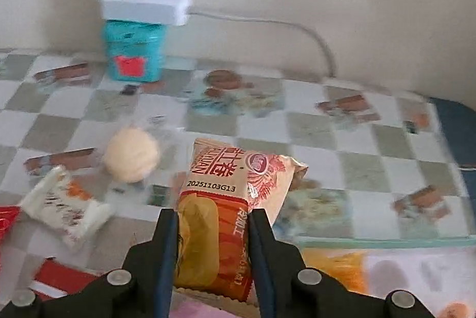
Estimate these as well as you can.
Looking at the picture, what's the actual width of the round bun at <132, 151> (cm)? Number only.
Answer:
5.7
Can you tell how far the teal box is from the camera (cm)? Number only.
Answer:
38.3
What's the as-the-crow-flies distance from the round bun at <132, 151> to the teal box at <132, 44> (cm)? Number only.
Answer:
15.4
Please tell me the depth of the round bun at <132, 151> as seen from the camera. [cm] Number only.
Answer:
30.8
